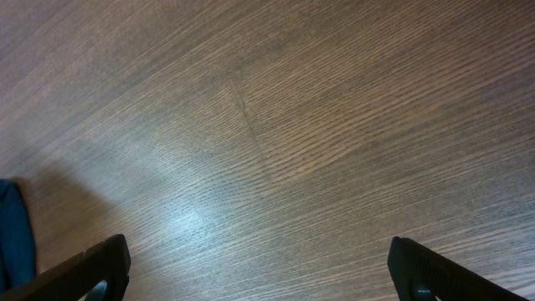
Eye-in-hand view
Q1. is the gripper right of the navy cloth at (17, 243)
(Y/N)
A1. Y.

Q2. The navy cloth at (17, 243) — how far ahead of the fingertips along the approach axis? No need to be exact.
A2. 6 inches.

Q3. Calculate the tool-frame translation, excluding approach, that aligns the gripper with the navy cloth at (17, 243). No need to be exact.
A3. 11 inches left and 6 inches down.

